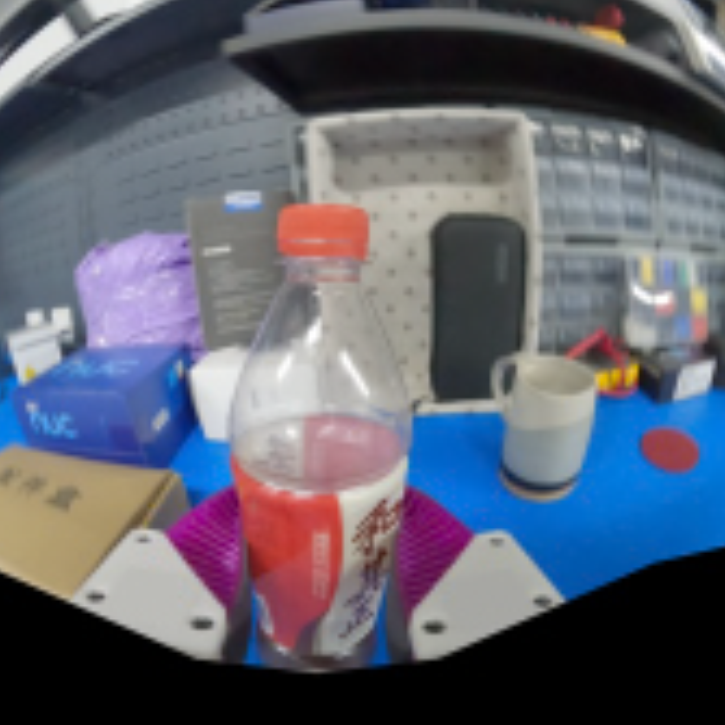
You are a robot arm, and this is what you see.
| camera range to the white cup near x=549, y=414 | 26.4 cm |
| est. distance the purple bag near x=141, y=288 to the blue packet near x=106, y=401 | 21.1 cm |
| the cardboard box near x=49, y=514 to the white cup near x=549, y=414 dist | 38.1 cm |
| the purple bag near x=141, y=288 compared to the blue packet near x=106, y=401, nearer | the blue packet |
| distance camera to the spot at pixel x=245, y=219 | 42.0 cm |
